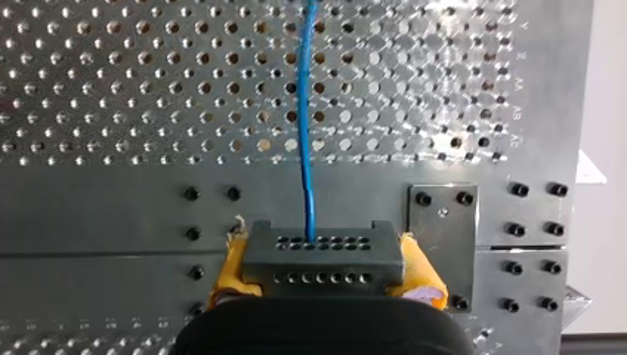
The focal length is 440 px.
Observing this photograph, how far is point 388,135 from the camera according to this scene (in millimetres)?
322

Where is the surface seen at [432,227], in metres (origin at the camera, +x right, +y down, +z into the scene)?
(0.087, 0.027, 0.330)

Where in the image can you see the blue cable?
[305, 133]

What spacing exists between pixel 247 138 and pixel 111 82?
0.101 meters

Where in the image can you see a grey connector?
(323, 261)

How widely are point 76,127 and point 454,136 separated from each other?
0.886 feet

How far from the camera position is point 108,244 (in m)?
0.331

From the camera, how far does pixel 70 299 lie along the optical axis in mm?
337

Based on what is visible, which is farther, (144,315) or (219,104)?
(144,315)

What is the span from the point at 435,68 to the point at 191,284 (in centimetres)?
23.9

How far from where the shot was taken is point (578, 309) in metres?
0.369

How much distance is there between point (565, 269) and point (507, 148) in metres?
0.105

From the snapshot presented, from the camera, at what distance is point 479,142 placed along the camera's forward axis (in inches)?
13.00

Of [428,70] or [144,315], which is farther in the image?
[144,315]

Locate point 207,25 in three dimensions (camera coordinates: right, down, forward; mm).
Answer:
(-74, -113, 307)

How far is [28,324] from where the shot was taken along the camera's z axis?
340mm

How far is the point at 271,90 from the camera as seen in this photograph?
1.031 ft

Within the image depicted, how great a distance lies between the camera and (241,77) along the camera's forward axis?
31.3 cm
